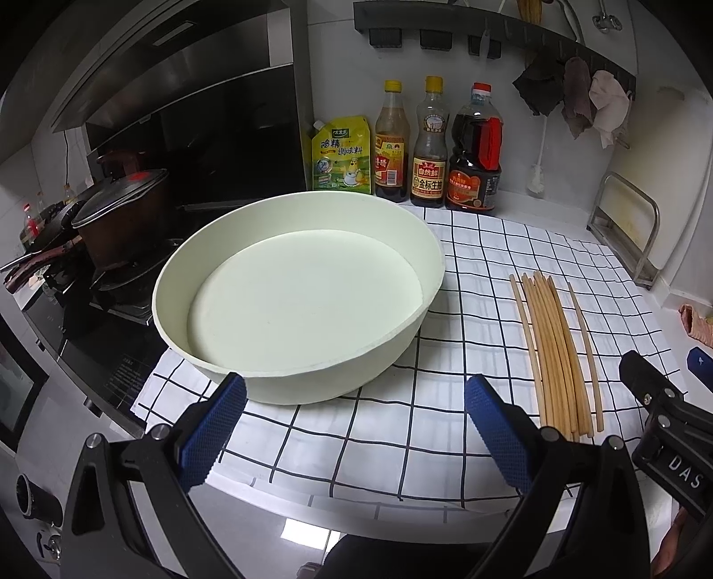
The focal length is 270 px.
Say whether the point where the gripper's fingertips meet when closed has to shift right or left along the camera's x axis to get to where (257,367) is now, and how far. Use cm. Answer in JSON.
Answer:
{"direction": "left", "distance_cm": 8.5}

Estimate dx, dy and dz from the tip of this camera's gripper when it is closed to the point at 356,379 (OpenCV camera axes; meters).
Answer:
(0.001, 0.023, 0.059)

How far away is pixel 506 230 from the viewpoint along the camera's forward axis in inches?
16.04

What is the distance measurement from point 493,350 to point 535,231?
0.961 ft

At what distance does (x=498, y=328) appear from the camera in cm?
27.3

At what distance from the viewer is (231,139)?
468mm

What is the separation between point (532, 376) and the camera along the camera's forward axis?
225mm

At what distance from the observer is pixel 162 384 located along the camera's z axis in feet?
0.719

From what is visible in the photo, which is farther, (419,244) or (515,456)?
(419,244)

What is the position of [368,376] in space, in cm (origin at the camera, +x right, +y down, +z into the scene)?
(0.9, 5.8, 19.8)

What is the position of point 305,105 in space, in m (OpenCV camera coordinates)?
(-0.099, -0.386, 0.438)

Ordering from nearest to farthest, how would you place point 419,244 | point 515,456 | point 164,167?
point 515,456, point 419,244, point 164,167

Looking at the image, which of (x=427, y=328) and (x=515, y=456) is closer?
(x=515, y=456)

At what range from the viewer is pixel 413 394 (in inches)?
8.76

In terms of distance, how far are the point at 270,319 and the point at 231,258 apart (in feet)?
0.458

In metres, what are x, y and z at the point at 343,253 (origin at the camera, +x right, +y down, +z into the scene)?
(-0.016, -0.059, 0.346)

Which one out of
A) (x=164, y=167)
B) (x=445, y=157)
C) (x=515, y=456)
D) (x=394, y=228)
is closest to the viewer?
(x=515, y=456)

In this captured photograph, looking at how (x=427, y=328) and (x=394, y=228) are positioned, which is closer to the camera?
(x=427, y=328)

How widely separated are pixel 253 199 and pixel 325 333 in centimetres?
45.5

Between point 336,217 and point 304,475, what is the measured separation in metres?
0.319

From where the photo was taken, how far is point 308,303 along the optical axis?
27.8cm

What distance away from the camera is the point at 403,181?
19.33 inches

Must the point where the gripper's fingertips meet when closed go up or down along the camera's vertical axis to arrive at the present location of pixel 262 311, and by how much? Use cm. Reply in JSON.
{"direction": "up", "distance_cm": 2.2}

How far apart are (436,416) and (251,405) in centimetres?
15.7

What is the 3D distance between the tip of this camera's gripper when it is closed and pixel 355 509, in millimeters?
111

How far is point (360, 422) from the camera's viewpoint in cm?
20.3

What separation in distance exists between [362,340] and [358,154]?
0.428 m
